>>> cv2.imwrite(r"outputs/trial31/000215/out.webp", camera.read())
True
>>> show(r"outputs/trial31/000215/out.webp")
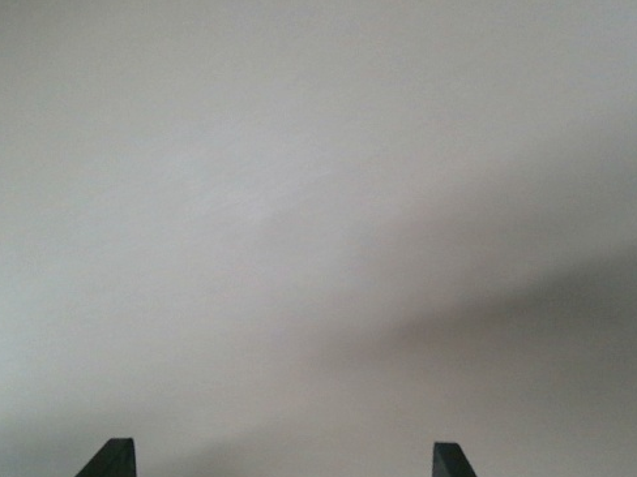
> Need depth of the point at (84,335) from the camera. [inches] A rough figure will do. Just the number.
14
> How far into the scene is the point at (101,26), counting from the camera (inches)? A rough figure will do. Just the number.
13
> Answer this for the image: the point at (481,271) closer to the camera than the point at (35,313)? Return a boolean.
True
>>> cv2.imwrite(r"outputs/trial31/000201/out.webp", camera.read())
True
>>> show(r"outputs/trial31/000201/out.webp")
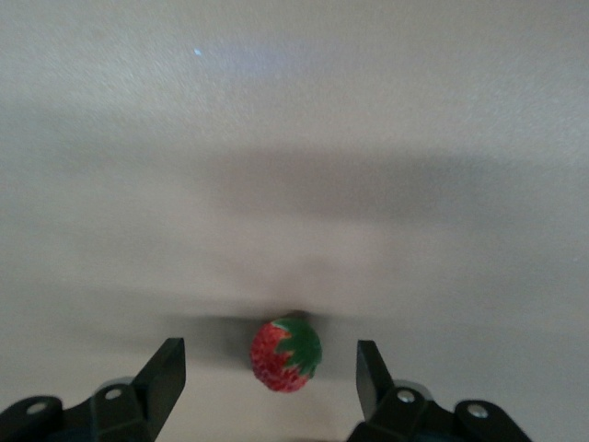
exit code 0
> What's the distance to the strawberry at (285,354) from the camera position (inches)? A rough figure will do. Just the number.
6
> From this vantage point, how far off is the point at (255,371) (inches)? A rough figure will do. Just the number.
6
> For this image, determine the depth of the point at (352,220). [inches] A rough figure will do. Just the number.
6
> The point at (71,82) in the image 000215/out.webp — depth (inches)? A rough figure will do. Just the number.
13
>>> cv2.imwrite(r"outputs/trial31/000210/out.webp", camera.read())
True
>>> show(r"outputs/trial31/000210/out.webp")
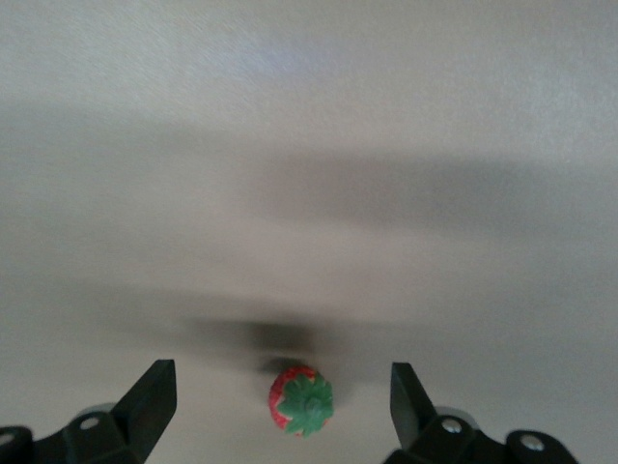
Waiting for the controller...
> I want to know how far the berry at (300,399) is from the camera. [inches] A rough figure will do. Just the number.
7
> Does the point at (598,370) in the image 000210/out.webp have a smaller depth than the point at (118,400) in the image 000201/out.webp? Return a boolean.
False
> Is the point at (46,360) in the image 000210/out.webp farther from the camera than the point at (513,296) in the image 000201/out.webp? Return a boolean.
True
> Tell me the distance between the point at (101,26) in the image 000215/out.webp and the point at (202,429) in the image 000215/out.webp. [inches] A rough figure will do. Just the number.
11
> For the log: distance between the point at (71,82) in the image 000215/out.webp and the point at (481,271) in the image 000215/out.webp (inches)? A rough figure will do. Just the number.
11
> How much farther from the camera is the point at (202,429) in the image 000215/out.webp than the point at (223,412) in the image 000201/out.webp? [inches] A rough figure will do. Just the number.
6
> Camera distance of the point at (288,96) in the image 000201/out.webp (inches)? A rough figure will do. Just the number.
6
